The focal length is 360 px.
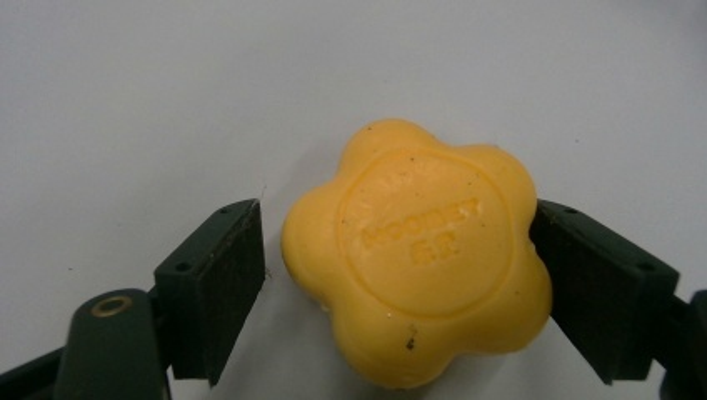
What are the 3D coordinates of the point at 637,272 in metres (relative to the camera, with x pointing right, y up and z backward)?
(0.048, -0.012, -0.060)

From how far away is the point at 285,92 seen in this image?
0.439ft

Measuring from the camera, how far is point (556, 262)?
0.079 m

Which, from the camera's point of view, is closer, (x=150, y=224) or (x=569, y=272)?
(x=569, y=272)

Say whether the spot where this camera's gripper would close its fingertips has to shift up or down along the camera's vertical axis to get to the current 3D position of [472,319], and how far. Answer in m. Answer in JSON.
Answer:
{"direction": "down", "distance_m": 0.018}

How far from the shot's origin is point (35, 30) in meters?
0.143

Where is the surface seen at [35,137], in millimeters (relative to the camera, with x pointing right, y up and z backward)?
(-112, 22, -126)

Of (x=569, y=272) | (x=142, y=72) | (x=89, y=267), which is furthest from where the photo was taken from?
(x=142, y=72)

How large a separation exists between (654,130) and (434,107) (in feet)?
0.262

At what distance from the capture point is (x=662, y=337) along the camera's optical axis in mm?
61

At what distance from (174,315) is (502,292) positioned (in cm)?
6.5

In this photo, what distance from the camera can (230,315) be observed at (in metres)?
0.074

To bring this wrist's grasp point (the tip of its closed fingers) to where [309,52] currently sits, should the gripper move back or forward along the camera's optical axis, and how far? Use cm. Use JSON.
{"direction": "forward", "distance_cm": 2.7}

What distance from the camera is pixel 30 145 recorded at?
125 mm

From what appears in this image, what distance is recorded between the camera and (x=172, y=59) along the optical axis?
0.139m

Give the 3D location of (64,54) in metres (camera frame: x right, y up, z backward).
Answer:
(-0.112, 0.057, -0.139)

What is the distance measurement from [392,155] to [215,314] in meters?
0.052

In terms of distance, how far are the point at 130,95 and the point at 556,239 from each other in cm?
14.6

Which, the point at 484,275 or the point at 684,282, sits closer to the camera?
the point at 484,275

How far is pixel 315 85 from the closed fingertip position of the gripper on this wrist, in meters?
0.059

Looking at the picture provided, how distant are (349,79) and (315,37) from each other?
24mm

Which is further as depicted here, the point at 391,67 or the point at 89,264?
the point at 391,67

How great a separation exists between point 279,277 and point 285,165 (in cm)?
3.8

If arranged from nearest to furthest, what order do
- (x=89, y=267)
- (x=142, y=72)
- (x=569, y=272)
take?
(x=569, y=272)
(x=89, y=267)
(x=142, y=72)

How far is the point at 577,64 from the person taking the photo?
0.459 feet

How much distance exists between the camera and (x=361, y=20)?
5.76 inches

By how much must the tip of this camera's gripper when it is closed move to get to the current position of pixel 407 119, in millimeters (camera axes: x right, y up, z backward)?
(10, 37, -17)
